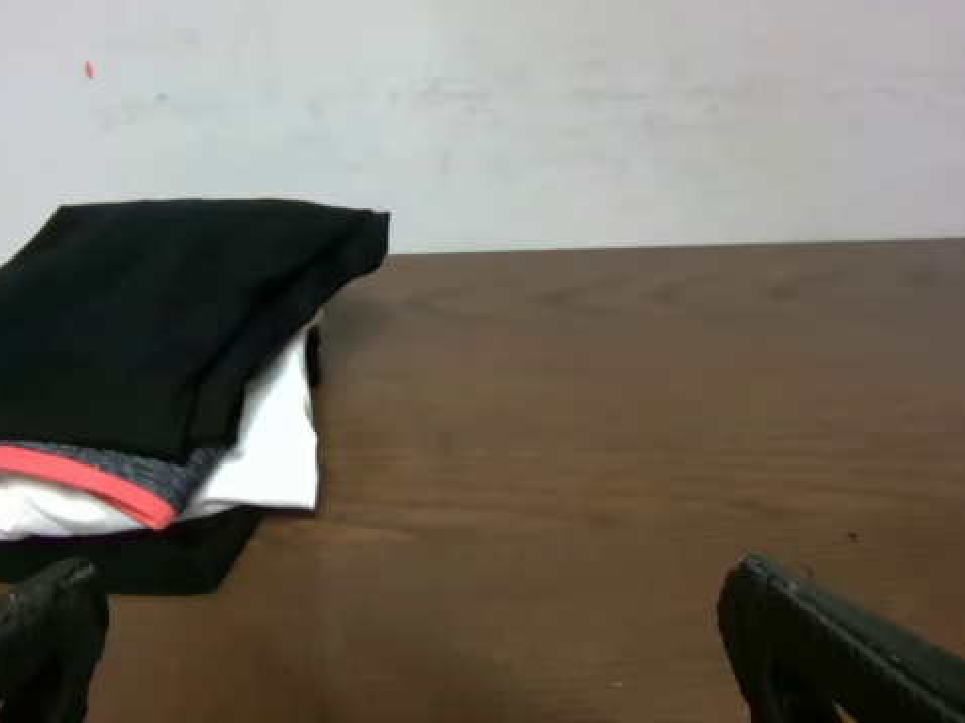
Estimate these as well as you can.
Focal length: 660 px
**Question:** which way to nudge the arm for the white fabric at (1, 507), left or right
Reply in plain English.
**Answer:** Left, no doubt.

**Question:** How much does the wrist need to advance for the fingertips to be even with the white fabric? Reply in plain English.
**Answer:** About 0.157 metres.

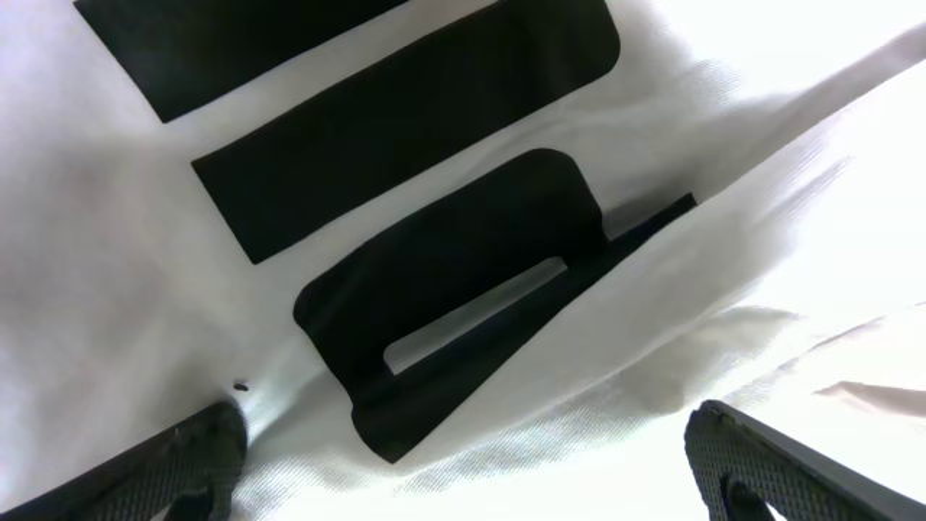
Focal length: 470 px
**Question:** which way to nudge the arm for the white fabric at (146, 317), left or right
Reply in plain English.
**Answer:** Left, no doubt.

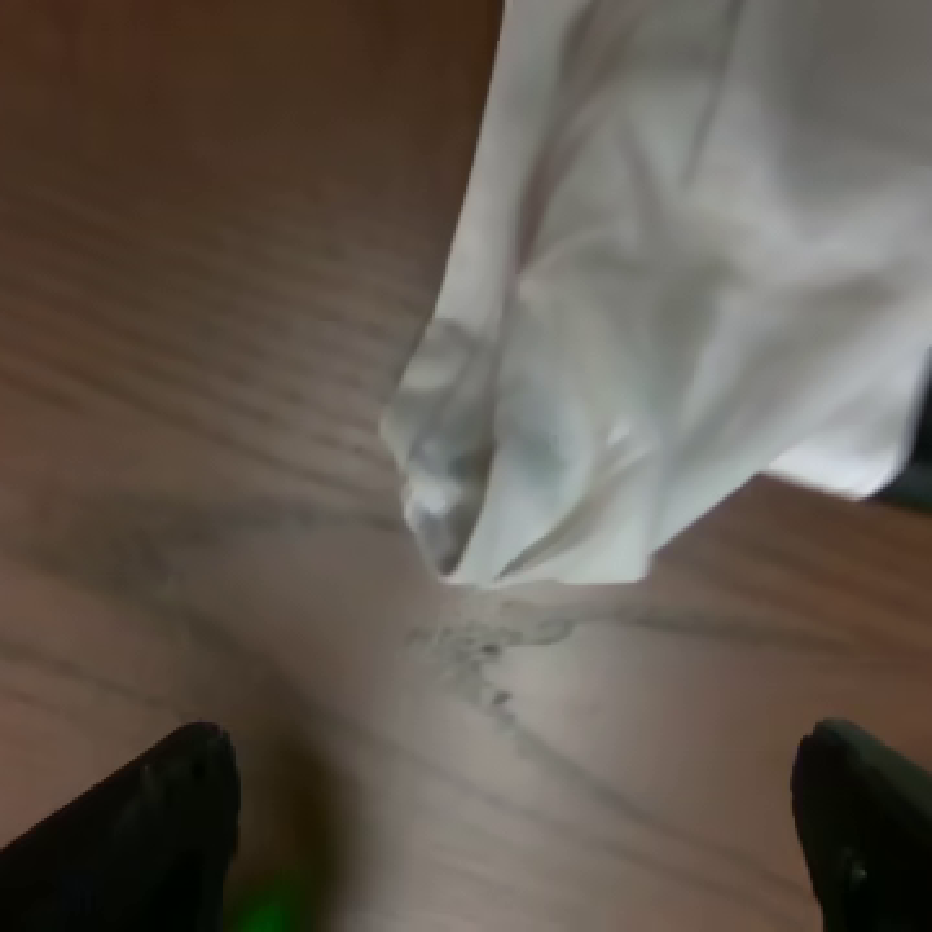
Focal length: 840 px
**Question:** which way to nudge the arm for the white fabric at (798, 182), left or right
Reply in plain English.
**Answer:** Right, no doubt.

